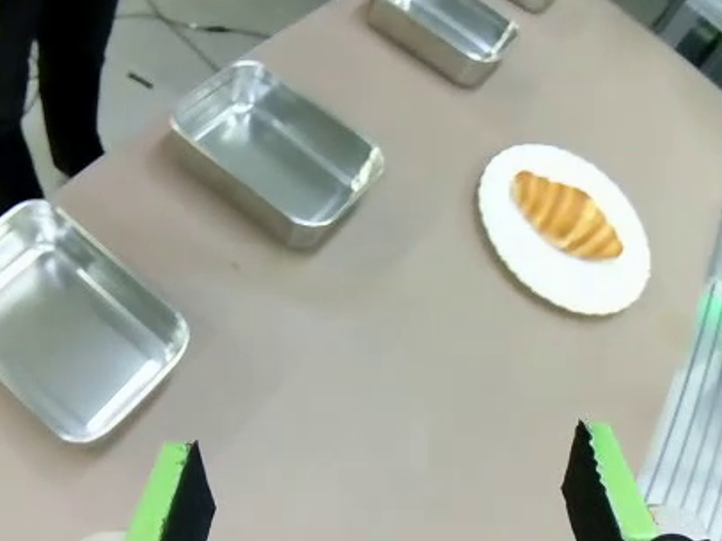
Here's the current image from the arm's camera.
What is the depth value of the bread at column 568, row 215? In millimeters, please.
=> It's roughly 689 millimeters from the lens.
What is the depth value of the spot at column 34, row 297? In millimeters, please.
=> It's roughly 479 millimeters from the lens.
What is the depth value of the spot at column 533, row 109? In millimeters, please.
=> It's roughly 817 millimeters from the lens.
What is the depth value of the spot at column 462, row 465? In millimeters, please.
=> It's roughly 532 millimeters from the lens.
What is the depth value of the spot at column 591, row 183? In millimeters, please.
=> It's roughly 757 millimeters from the lens.
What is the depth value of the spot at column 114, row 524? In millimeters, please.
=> It's roughly 417 millimeters from the lens.
